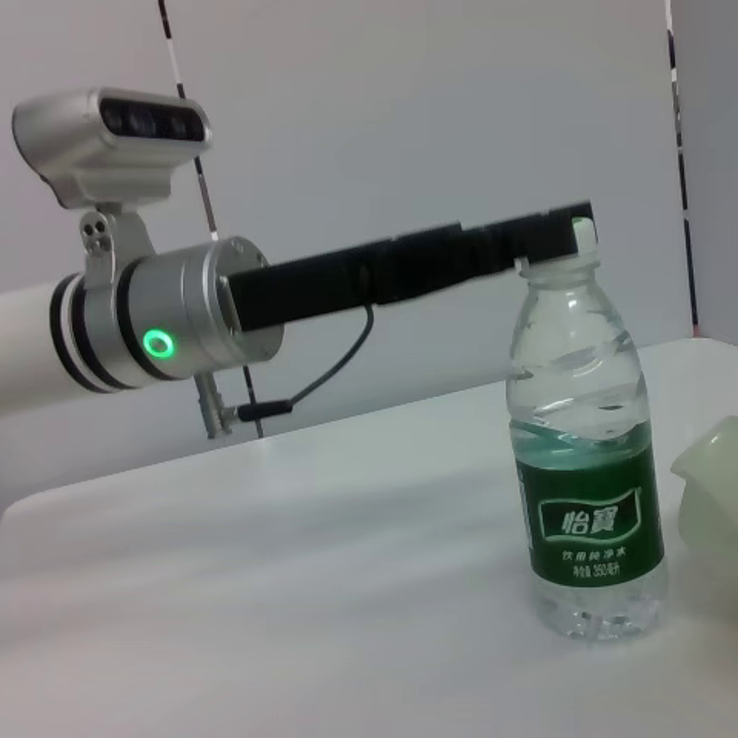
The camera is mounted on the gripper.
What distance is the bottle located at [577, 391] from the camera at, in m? around 0.378 m
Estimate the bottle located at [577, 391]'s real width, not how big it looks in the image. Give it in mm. around 58 mm
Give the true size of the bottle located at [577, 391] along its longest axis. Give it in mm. around 164 mm
